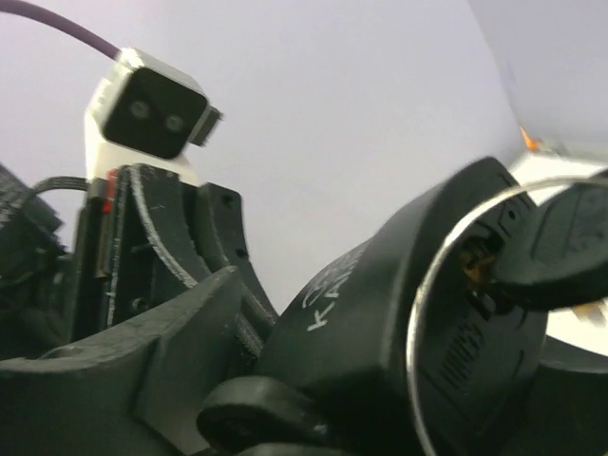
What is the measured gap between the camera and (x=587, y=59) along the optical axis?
618 mm

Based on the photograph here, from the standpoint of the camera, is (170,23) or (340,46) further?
(340,46)

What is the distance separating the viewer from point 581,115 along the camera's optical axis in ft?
2.292

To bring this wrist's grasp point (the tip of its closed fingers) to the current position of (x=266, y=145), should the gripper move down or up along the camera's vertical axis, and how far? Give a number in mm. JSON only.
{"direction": "up", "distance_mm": 153}

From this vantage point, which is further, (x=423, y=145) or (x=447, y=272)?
(x=423, y=145)

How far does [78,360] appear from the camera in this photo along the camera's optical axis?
7.1 cm

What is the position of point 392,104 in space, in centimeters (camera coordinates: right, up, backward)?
(16.3, 22.4, -73.9)

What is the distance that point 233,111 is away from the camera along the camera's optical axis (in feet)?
2.139

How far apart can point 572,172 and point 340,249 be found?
430 mm

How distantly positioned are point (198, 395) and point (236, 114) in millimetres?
598

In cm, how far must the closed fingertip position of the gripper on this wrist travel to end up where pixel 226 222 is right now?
6.8

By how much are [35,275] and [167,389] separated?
0.177 metres

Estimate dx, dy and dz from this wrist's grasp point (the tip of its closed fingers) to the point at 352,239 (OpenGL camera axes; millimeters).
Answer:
(86, -5, -637)

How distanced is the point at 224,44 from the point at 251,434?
0.635m

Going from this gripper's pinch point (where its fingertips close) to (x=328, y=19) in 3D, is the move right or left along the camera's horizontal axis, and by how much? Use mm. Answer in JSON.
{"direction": "right", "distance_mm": 31}

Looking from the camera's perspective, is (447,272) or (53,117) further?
(53,117)

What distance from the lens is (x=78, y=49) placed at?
563mm

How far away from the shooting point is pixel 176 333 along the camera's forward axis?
0.294ft

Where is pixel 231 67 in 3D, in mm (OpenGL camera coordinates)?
(-108, 242, -633)

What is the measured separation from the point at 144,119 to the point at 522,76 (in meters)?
0.777

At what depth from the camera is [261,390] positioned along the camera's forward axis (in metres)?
0.076

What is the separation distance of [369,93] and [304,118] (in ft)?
0.419

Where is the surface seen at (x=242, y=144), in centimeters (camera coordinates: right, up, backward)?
(-9.6, 13.3, -67.0)

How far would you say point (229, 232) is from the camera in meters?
0.193

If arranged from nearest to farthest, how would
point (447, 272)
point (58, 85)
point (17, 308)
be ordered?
point (447, 272) → point (17, 308) → point (58, 85)

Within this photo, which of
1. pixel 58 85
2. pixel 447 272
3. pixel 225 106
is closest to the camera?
pixel 447 272

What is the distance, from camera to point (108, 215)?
18.0 centimetres
